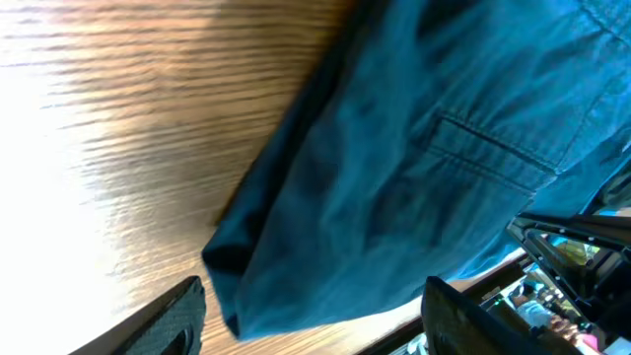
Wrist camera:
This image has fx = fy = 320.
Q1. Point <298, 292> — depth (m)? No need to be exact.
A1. Roughly 0.16 metres

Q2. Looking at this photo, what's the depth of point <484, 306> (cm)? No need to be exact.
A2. Roughly 48 centimetres

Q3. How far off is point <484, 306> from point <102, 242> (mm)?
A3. Roughly 516 millimetres

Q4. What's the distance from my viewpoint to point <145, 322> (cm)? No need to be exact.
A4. Roughly 6 centimetres

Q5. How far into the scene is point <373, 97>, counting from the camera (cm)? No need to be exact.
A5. Roughly 12 centimetres

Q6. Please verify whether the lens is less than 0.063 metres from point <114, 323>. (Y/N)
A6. N

